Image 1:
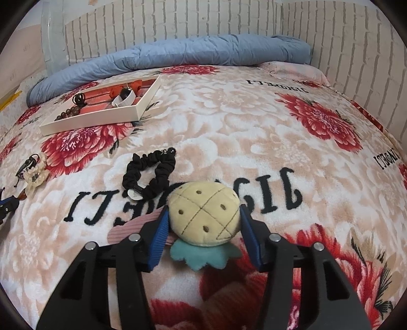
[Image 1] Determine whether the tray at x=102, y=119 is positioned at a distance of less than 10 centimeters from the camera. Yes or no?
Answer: No
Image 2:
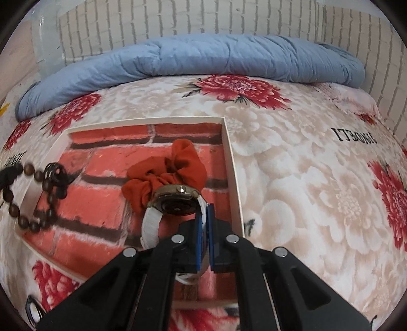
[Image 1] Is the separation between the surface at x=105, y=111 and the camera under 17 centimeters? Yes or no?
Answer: No
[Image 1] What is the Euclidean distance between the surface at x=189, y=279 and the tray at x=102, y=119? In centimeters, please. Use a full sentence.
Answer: A straight line from the surface at x=189, y=279 to the tray at x=102, y=119 would be 31.3 centimeters long.
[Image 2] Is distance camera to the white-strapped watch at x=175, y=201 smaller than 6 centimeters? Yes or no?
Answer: No
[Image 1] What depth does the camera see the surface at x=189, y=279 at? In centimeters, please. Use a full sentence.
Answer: Looking through the camera, the surface at x=189, y=279 is about 9.6 centimeters away.
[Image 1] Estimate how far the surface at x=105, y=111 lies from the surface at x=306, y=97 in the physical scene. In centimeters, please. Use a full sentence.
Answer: Measured point to point, the surface at x=306, y=97 and the surface at x=105, y=111 are 60.5 centimeters apart.
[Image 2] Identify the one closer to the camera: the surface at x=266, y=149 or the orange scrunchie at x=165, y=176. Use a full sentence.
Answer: Of the surface at x=266, y=149 and the orange scrunchie at x=165, y=176, the one in front from the camera's view is the orange scrunchie at x=165, y=176.
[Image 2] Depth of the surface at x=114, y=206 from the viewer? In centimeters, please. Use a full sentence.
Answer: The surface at x=114, y=206 lies at roughly 16.7 centimeters from the camera.
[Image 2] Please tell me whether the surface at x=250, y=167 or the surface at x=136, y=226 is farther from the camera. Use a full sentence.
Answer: Of the two, the surface at x=250, y=167 and the surface at x=136, y=226, the farther is the surface at x=250, y=167.
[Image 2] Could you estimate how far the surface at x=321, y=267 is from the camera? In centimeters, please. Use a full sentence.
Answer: The estimated depth of the surface at x=321, y=267 from the camera is 11.0 centimeters.
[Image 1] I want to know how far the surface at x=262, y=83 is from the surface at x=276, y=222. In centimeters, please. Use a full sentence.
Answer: The surface at x=262, y=83 and the surface at x=276, y=222 are 50.2 centimeters apart.
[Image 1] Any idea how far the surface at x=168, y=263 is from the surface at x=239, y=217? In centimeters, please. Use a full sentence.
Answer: The real-world distance between the surface at x=168, y=263 and the surface at x=239, y=217 is approximately 6.7 centimeters.
